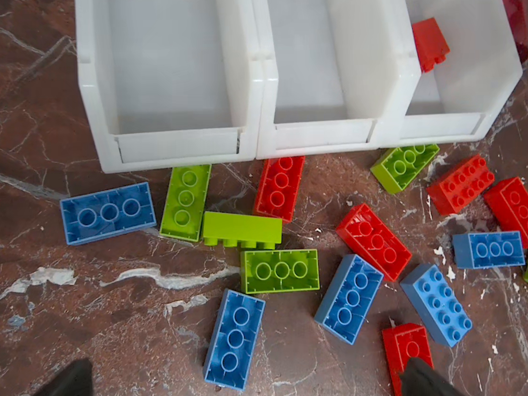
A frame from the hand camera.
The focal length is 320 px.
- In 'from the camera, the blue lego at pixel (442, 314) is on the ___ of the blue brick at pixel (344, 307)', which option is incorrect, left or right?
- left
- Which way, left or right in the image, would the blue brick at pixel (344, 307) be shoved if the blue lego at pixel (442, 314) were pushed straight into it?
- left
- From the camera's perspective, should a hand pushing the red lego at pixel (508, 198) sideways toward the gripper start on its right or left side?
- right
